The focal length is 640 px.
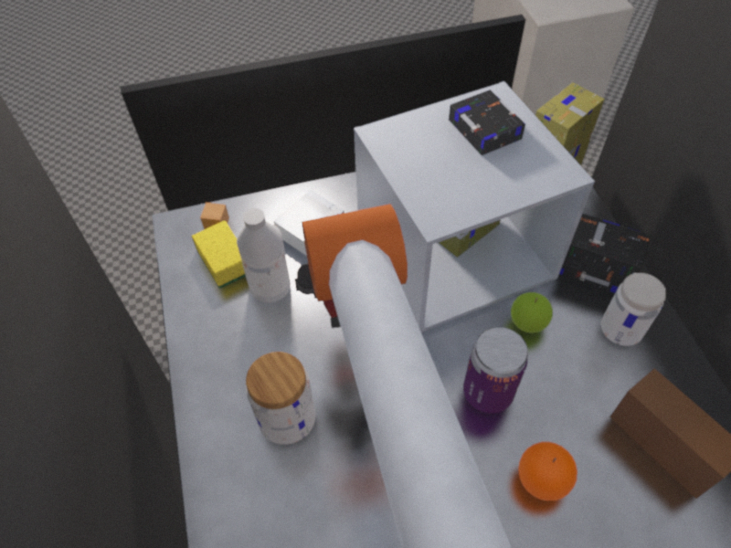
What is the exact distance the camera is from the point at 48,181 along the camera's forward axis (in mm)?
1008

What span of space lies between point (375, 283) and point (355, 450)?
0.397 m

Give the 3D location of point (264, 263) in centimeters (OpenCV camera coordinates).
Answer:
(-14.5, -1.5, 92.7)

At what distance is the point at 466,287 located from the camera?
1.008m

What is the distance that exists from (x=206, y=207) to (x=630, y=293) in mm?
673

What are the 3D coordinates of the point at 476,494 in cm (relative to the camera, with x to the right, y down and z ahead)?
(6.6, 13.2, 38.5)

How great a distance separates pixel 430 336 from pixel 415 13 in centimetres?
216.9

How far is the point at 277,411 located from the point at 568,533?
1.285 feet

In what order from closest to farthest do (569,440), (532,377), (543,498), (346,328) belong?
(346,328), (543,498), (569,440), (532,377)

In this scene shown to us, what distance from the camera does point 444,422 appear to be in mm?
428

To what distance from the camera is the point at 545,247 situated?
3.305ft

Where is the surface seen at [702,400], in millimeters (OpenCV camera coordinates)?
(470, 177, 899)

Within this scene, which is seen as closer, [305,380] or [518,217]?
[305,380]

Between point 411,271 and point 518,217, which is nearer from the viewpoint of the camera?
point 411,271

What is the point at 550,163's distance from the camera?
0.868m

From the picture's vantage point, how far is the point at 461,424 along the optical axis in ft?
2.902

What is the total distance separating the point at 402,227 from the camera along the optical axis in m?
0.865

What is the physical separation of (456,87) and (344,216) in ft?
2.764

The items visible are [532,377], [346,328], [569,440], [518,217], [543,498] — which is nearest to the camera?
[346,328]

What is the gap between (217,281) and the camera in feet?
3.314

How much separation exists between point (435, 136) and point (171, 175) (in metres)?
0.661

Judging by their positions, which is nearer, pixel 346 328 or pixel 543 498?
pixel 346 328

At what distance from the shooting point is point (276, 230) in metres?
0.928
